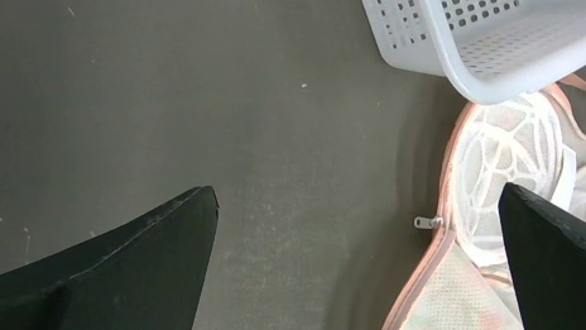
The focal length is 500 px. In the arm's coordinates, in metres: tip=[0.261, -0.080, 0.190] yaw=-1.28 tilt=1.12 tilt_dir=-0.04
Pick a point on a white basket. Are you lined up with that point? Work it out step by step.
White basket: at (502, 0)
Going straight down, the gripper lands at: (195, 201)
Gap right in the image ≈ 0.264 m
Gap up in the image ≈ 0.183 m
Image right, in the arm's axes = (cos(yaw), sin(yaw)) = (cos(-1.28), sin(-1.28)) = (0.287, -0.958)
Image up, in the arm's axes = (-sin(yaw), cos(yaw)) = (0.958, 0.287)
Move = gap right × image right + gap up × image up = 0.264 × (0.287, -0.958) + 0.183 × (0.958, 0.287) = (0.251, -0.200) m
Target = tip + move = (0.261, -0.080) + (0.251, -0.200) = (0.512, -0.280) m
Distance to move = √(0.251² + (-0.200)²) = 0.321 m
Lined up (within 0.02 m)? 0.321 ≥ 0.02, so no
